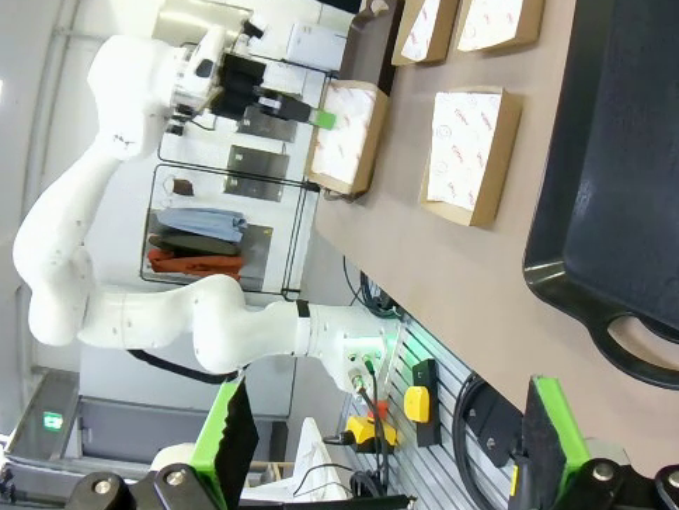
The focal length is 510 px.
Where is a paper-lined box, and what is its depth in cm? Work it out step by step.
Position in the image: (474, 118)
Edges: (459, 223), (481, 87)
Span in pixels = √((481 - 459)² + (223 - 87)²) = 138 px
Actual span ≈ 14.8 cm
Depth = focal length · actual span / span in pixels = 510 · 14.8 / 138 = 54.7 cm
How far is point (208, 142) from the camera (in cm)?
396.3
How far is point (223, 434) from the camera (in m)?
0.107
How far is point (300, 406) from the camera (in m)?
3.993
